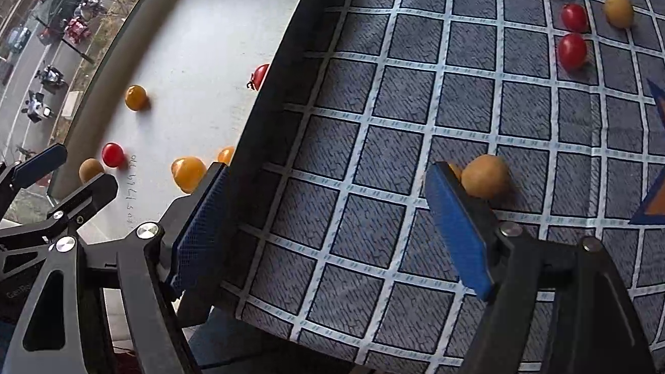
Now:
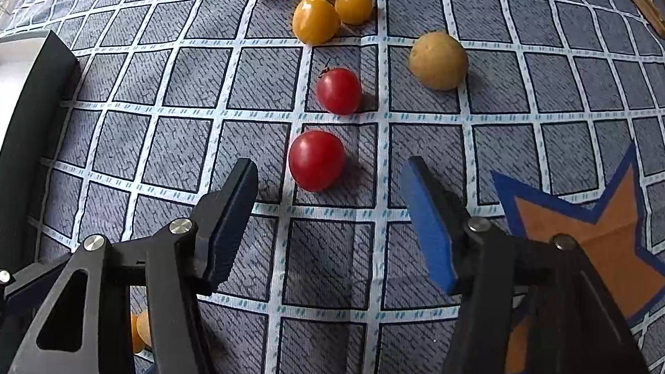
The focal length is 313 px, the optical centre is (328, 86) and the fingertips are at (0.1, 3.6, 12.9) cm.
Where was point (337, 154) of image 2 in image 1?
[583, 52]
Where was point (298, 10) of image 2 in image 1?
out of view
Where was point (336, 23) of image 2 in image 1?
out of view
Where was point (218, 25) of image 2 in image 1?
out of view
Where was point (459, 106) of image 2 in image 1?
[628, 40]
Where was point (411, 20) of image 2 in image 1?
out of view
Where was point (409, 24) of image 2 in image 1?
out of view
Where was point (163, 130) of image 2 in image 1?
[458, 30]
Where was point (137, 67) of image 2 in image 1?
out of view
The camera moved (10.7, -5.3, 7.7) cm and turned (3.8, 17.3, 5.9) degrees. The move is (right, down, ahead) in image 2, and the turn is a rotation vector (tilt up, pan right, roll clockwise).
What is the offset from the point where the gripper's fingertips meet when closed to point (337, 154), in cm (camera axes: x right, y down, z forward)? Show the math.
In image 1: (583, 52)
Lens distortion: too large to triangulate
Depth by eye ≈ 11.7 cm
Right of the camera = (x - centre x) * depth / focal length = (337 - 328) * 11.7 / 313 = 0.3 cm
Down from the camera = (y - centre y) * depth / focal length = (154 - 86) * 11.7 / 313 = 2.5 cm
From the fingertips = (right, down, depth) - fingertips = (0.3, 2.5, 11.7) - (0.1, 3.6, 12.9) = (0.2, -1.1, -1.2) cm
Between the fingers? maybe
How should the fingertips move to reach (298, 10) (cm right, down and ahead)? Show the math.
In image 1: out of view, so can't triangulate
Depth by eye ≈ 15.4 cm
Right of the camera = (x - centre x) * depth / focal length = (298 - 328) * 15.4 / 313 = -1.5 cm
Down from the camera = (y - centre y) * depth / focal length = (10 - 86) * 15.4 / 313 = -3.7 cm
From the fingertips = (right, down, depth) - fingertips = (-1.5, -3.7, 15.4) - (0.1, 3.6, 12.9) = (-1.6, -7.3, 2.5) cm
Between the fingers? no
